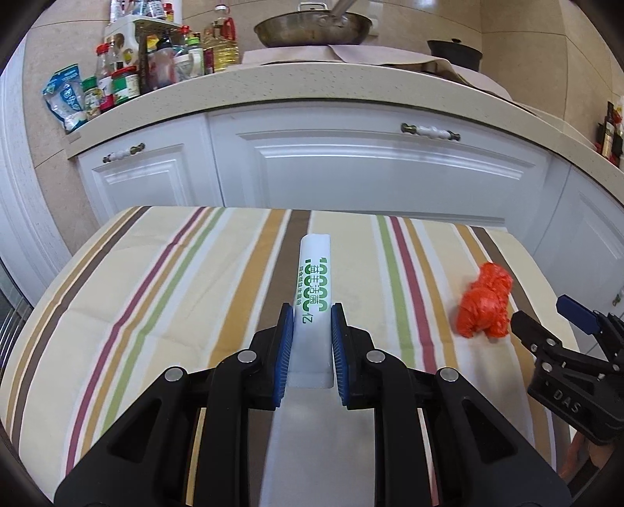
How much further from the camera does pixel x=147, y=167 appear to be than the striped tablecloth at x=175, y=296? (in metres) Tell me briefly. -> Something like 0.154 m.
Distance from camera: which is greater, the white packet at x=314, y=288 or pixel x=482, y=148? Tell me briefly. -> Pixel x=482, y=148 is further.
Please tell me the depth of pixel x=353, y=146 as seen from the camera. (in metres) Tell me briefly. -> Roughly 0.392 m from the viewpoint.
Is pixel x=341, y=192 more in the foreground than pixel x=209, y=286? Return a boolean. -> False
